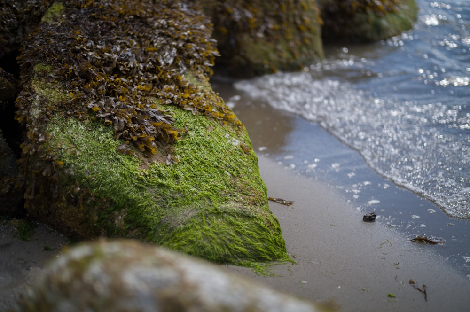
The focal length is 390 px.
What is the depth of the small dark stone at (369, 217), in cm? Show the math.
Opposite edges: (362, 218), (376, 216)
Real size: about 13.8 cm
Apparent size = sqrt((376 - 362)^2 + (218 - 216)^2) = 14 px
Distance from the camera = focal length * real size / apparent size = 390 * 13.8 / 14 = 384.4 cm
